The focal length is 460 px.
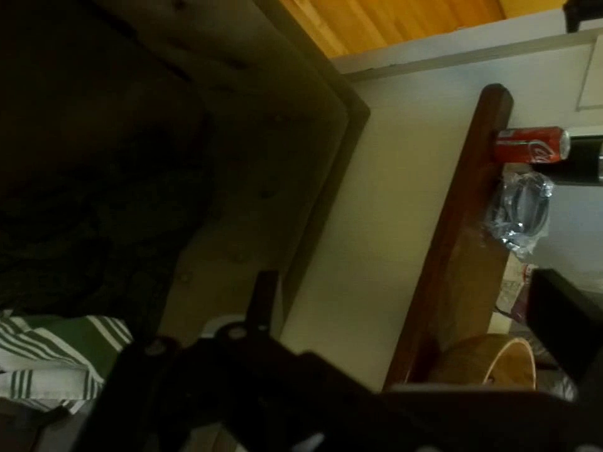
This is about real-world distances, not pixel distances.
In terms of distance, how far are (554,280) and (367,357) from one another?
2.509ft

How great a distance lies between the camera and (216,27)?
903mm

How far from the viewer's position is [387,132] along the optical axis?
108.7 cm

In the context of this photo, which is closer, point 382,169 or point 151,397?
point 151,397

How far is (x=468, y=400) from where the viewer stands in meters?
0.092

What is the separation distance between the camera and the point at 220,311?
969 millimetres

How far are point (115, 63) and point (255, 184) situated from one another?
383mm

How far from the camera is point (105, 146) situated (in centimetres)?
96.6

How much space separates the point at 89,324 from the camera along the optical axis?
2.879 ft

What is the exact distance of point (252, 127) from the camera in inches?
43.97

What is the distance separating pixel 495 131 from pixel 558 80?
0.488ft

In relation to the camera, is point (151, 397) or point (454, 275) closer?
point (151, 397)

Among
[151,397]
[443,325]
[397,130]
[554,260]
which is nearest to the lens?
[151,397]

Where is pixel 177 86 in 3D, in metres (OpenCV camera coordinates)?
(-0.287, -0.325, 1.087)

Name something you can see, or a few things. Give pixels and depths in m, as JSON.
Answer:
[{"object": "bowl", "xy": [465, 363], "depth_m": 0.664}]

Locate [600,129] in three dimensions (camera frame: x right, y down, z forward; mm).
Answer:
(480, -156, 720)

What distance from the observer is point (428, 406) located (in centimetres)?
9.1

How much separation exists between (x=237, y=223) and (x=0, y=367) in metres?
0.503
